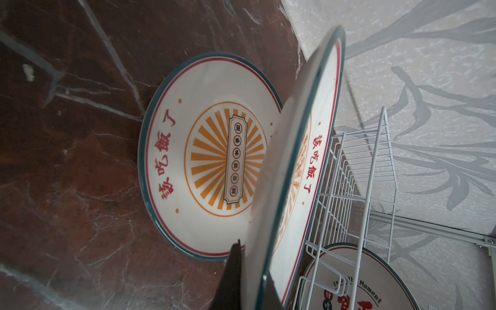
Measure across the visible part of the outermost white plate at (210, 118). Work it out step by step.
Physical size ≈ 17.2 cm
Edges: (175, 246), (229, 54)
Size in the image = sqrt((229 - 175)^2 + (246 - 54)^2) = 199 px
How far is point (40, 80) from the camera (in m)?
0.10
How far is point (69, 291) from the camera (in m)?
0.12
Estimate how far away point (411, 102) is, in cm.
36.5
